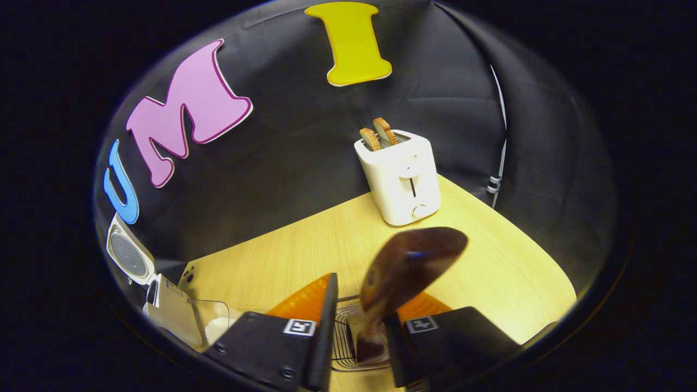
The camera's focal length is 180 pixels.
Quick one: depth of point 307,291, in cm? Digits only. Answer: 10.6
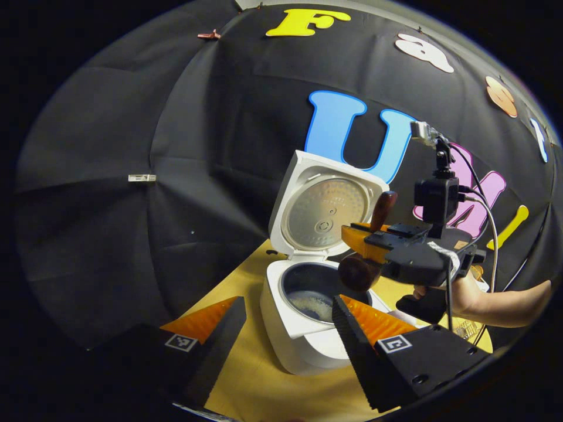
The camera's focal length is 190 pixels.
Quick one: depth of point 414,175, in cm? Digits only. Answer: 45.4
